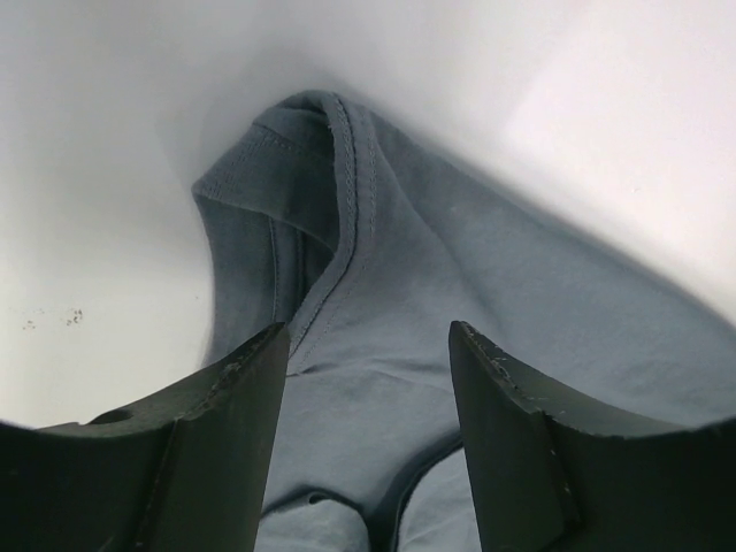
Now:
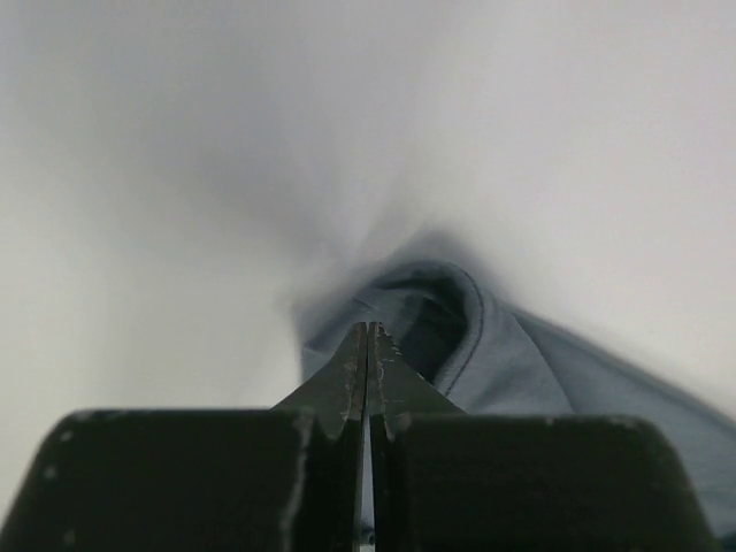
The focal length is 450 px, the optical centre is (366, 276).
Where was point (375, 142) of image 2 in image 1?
out of view
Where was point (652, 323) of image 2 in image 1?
[635, 179]
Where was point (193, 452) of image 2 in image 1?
on the gripper
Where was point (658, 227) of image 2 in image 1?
[644, 39]
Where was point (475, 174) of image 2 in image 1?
out of view
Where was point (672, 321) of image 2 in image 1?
[657, 176]
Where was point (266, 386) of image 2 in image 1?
[168, 265]
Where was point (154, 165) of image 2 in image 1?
out of view
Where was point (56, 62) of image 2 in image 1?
out of view
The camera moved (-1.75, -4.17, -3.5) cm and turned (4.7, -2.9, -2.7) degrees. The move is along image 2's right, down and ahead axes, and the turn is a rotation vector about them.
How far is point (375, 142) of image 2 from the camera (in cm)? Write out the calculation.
In image 1: out of view, so can't triangulate
Estimated depth ≈ 14.9 cm
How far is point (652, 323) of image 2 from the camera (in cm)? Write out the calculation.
In image 1: (635, 179)
Lens distortion: small
With the camera's turn undone = (635, 179) rotated by (-4.7, 2.9, 2.7) degrees = (667, 228)
Disparity in y = 228 - 323 = -95 px
Pixels from centre = 228 - 276 = -48 px
Depth = (focal length · move down - pixels from centre · move ahead) / disparity = (450 · (-4.17) - (-48) · (-3.5)) / (-95) = (-1876.5 - 168) / (-95) = -2044.5 / (-95) = 21.5 cm
